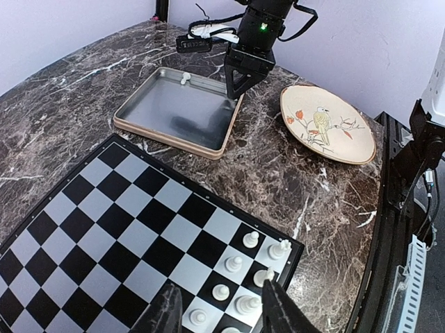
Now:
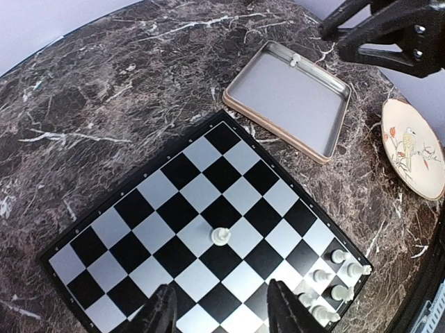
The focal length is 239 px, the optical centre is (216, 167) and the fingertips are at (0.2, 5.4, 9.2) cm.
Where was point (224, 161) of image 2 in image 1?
[115, 174]
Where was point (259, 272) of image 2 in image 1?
[160, 270]
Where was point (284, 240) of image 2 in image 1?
[182, 234]
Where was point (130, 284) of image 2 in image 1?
[44, 296]
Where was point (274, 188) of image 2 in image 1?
[165, 188]
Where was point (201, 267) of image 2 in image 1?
[102, 271]
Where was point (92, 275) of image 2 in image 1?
[13, 292]
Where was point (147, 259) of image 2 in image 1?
[54, 271]
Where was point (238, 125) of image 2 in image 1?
[128, 142]
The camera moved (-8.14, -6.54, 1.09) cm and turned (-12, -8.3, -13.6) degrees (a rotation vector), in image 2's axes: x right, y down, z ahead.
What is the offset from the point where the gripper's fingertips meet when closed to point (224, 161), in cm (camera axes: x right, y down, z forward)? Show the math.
In image 1: (115, 174)
Lens distortion: too large to triangulate
Depth by eye ≈ 26.3 cm
Right of the camera = (x - centre x) · depth / focal length = (224 - 216) · 26.3 / 239 = 0.9 cm
Down from the camera = (y - centre y) · depth / focal length = (161 - 167) · 26.3 / 239 = -0.7 cm
Offset = (right, down, depth) - fingertips = (0.9, -0.7, 26.3) - (0.2, 5.4, 9.2) = (0.7, -6.1, 17.1) cm
Between the fingers? no
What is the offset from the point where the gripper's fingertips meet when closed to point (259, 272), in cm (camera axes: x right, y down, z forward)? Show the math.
In image 1: (160, 270)
Lens distortion: too large to triangulate
Depth by eye ≈ 22.2 cm
Right of the camera ≈ 4.3 cm
Down from the camera ≈ 10.6 cm
Offset = (right, down, depth) - fingertips = (4.3, 10.6, 22.2) - (0.2, 5.4, 9.2) = (4.1, 5.2, 13.0) cm
Between the fingers? no
